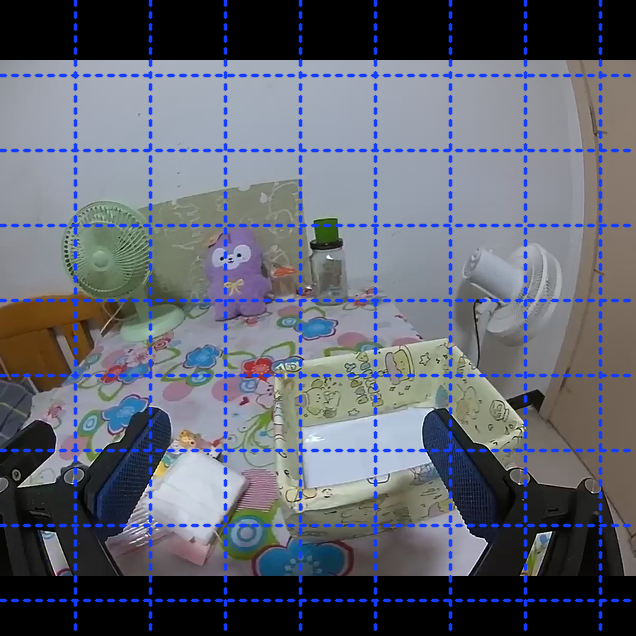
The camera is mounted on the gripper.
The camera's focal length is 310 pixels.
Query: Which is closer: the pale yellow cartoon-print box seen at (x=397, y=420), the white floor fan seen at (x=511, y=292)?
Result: The pale yellow cartoon-print box.
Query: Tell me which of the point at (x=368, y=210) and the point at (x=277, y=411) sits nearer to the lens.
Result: The point at (x=277, y=411).
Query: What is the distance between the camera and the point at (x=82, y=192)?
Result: Roughly 59.1 cm.
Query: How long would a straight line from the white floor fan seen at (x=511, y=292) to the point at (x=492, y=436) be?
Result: Roughly 58.2 cm.
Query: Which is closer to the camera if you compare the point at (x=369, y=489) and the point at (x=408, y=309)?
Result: The point at (x=369, y=489).
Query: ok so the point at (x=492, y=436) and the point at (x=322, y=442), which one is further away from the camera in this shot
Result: The point at (x=322, y=442).
